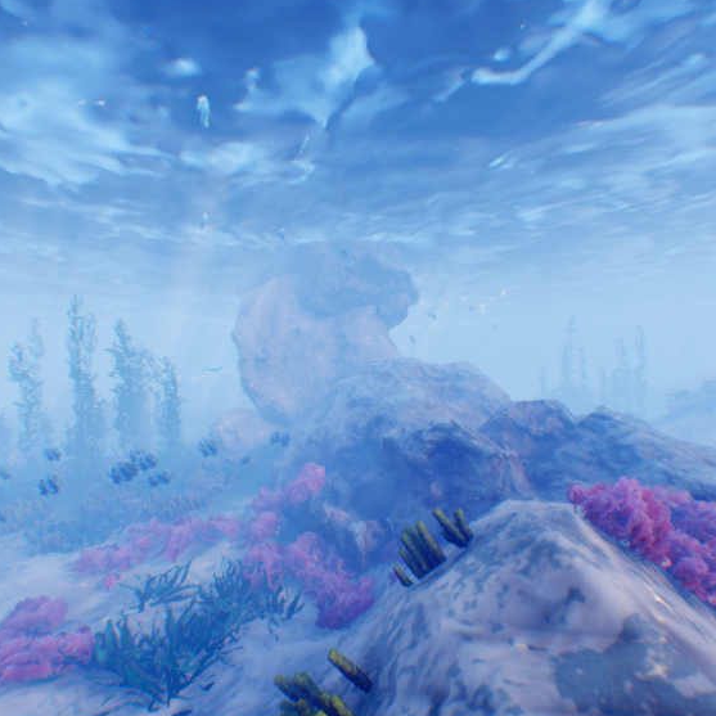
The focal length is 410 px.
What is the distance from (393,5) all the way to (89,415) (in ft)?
60.1

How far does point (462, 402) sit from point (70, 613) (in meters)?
13.0

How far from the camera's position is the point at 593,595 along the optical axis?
3734mm

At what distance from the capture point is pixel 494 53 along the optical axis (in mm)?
10199

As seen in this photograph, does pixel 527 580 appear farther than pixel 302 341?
No

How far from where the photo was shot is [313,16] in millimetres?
9056

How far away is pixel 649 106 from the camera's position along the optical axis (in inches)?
488

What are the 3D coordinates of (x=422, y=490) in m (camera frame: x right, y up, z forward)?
(1.58, -3.25, 9.86)

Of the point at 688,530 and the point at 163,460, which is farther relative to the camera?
the point at 163,460

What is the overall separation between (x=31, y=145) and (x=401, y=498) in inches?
627

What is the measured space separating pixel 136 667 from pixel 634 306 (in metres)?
70.7

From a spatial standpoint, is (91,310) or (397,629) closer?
(397,629)

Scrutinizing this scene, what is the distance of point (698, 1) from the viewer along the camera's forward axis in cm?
888

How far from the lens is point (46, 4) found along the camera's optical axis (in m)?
8.67

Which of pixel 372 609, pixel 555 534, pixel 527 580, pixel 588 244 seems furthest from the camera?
pixel 588 244

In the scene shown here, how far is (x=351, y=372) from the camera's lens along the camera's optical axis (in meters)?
22.3

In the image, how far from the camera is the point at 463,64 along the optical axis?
10564 millimetres

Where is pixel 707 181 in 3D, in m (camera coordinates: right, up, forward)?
(15.10, 7.54, 17.80)

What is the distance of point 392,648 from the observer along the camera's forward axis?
462 centimetres

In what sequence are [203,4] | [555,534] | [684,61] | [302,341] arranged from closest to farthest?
[555,534], [203,4], [684,61], [302,341]

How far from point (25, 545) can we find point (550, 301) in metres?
54.2

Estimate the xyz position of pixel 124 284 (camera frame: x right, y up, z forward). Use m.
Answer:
(-19.22, 5.93, 34.62)

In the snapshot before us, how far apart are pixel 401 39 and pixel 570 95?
5.42m
